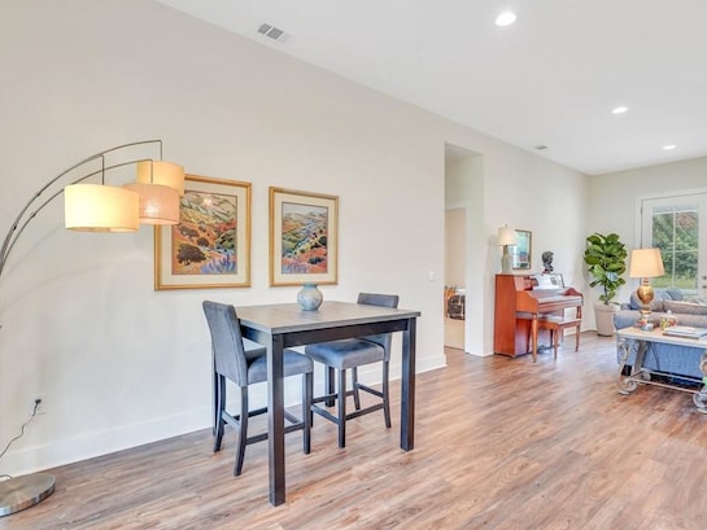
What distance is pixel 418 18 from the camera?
284 centimetres

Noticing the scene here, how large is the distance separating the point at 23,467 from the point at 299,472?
1593mm

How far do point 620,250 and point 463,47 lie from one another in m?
5.34

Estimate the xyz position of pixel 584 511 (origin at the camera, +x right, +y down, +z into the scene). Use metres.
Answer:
(1.16, 1.23, 1.95)

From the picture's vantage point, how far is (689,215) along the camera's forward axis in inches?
250

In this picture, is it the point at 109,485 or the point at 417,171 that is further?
the point at 417,171

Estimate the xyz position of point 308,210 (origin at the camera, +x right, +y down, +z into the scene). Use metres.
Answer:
(-0.40, -0.49, 3.49)

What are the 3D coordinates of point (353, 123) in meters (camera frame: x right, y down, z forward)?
(0.00, -1.39, 3.84)

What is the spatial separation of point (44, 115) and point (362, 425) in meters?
2.92

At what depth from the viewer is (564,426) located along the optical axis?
9.72ft

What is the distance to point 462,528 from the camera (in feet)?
6.01

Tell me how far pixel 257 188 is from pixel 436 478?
2430mm

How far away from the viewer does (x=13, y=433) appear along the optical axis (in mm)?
2277

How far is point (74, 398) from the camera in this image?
2449 millimetres

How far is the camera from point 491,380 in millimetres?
4150

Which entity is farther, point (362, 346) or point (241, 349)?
point (362, 346)

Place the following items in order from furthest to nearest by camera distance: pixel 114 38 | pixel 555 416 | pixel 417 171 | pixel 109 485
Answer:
pixel 417 171 → pixel 555 416 → pixel 114 38 → pixel 109 485

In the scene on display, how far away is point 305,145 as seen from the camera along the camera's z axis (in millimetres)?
3486

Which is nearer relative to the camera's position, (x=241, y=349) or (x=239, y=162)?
(x=241, y=349)

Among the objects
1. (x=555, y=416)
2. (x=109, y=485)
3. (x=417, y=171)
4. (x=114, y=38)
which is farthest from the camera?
(x=417, y=171)

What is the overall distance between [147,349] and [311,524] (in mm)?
1625

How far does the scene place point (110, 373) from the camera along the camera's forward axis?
2.57 metres

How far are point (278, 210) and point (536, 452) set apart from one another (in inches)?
103
